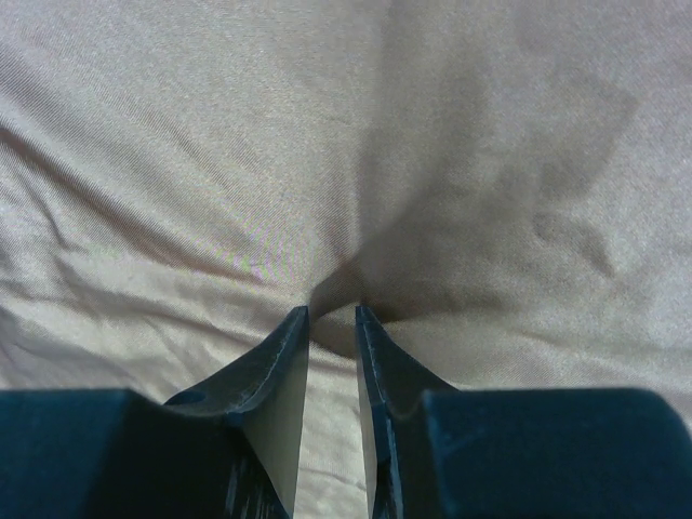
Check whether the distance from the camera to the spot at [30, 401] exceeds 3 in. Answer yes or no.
No
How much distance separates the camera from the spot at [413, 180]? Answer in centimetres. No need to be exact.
12
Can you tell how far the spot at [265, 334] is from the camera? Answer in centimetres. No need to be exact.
16
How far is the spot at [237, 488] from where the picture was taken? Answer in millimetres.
64
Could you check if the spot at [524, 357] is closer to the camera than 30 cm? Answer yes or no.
Yes
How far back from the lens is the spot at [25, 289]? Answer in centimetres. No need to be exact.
18
